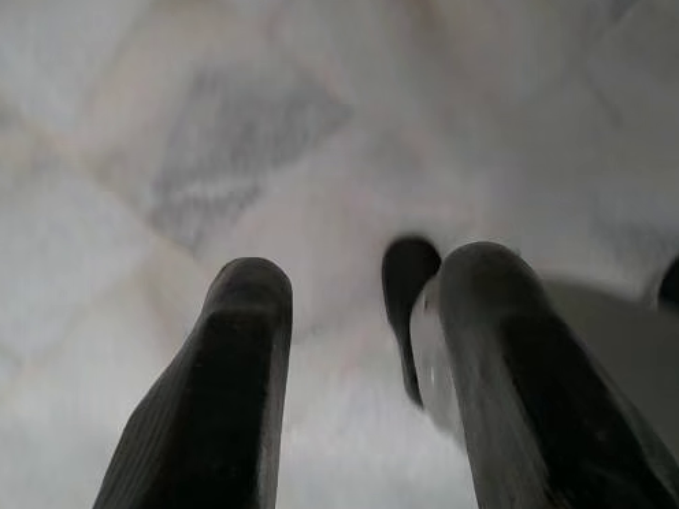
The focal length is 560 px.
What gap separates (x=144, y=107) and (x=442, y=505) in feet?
1.88

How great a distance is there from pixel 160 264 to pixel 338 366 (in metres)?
0.24

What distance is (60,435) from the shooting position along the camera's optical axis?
667mm

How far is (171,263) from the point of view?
643mm

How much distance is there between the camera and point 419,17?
61.1cm

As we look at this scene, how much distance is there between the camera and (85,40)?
2.063 ft

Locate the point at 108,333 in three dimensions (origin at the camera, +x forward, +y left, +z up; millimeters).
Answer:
(654, 273, -93)

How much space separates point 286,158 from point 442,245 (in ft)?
0.66

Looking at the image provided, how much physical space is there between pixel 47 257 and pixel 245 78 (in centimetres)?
31.4

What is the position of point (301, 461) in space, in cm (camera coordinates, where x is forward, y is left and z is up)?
(64.9, 4.4, -24.3)

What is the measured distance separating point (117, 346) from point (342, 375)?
0.27 m

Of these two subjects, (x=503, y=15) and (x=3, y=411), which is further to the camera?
(x=3, y=411)

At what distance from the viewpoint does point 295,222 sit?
24.88 inches

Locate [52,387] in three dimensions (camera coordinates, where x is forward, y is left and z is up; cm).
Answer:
(66.2, 34.5, -16.1)

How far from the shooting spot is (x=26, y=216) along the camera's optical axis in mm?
647

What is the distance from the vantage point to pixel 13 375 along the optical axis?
2.174ft

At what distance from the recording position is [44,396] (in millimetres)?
663

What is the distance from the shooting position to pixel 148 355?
2.143 feet

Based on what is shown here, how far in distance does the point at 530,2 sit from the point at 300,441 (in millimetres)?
555
